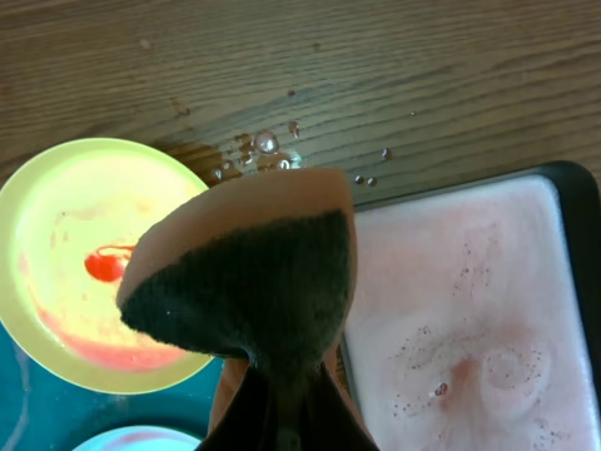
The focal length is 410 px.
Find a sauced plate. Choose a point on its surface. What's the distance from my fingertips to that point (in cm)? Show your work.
Where the fingertips would meet: at (286, 373), depth ≈ 9.5 cm
Sauced plate: at (65, 271), depth ≈ 30.0 cm
Ahead = object depth - fingertip depth = 30.0 - 9.5 = 20.5 cm
Right of the fingertips ≈ -16.5 cm
Down from the fingertips ≈ 0.1 cm
Total distance = √(ahead² + right² + down²) = √(20.5² + (-16.5)² + 0.1²) = 26.3 cm
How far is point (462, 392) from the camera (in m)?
0.307
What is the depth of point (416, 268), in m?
0.303
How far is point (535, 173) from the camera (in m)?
0.293
